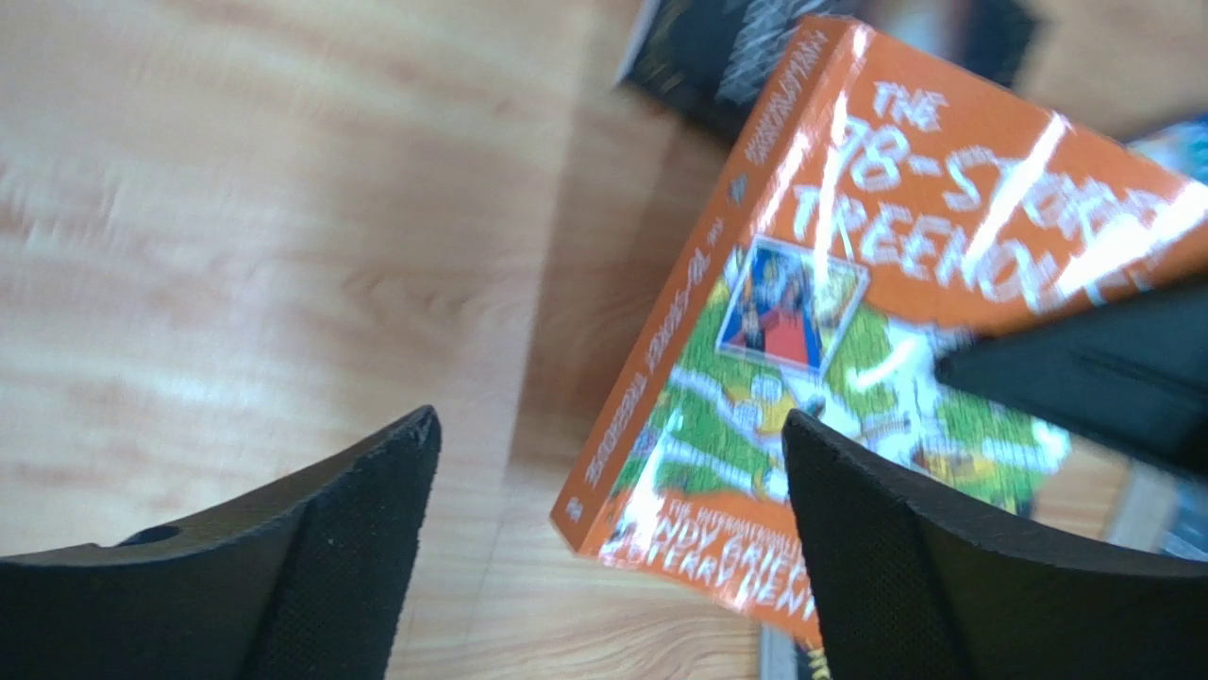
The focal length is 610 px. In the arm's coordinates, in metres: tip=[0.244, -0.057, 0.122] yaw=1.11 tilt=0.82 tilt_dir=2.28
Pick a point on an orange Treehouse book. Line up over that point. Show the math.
Orange Treehouse book: at (925, 218)
Where the gripper would land: (501, 353)
Gap right in the image ≈ 0.103 m
Gap up in the image ≈ 0.053 m
Image right, in the arm's axes = (cos(yaw), sin(yaw)) = (cos(1.11), sin(1.11)) = (0.445, 0.896)
Image up, in the arm's axes = (-sin(yaw), cos(yaw)) = (-0.896, 0.445)
Move = gap right × image right + gap up × image up = 0.103 × (0.445, 0.896) + 0.053 × (-0.896, 0.445) = (-0.002, 0.116) m
New position = tip + move = (0.244, -0.057) + (-0.002, 0.116) = (0.242, 0.059) m
Distance to move = √((-0.002)² + 0.116²) = 0.116 m
Already lined up (within 0.02 m)? 0.116 ≥ 0.02, so no
